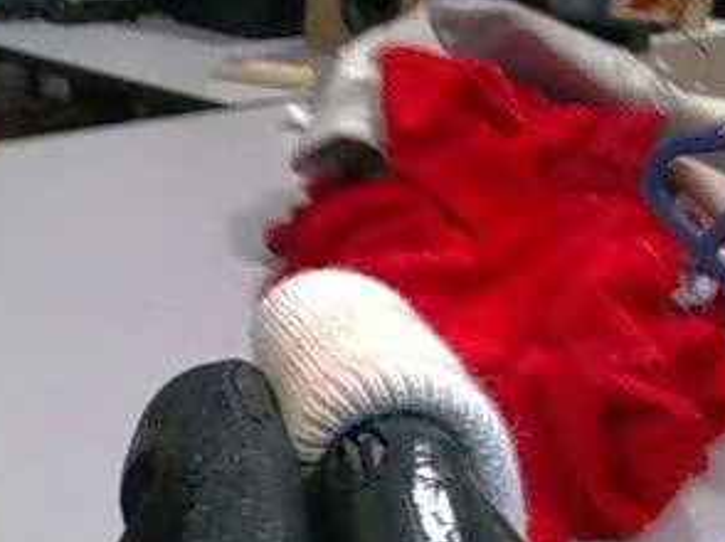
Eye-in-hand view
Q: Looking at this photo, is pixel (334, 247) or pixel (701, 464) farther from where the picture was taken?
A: pixel (334, 247)
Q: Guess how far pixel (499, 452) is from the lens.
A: 8.5 cm
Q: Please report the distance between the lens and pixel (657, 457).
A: 39.0 cm
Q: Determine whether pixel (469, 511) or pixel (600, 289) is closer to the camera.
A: pixel (469, 511)
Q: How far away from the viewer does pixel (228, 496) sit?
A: 6.8 cm
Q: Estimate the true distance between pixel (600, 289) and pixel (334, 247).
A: 17.5 cm
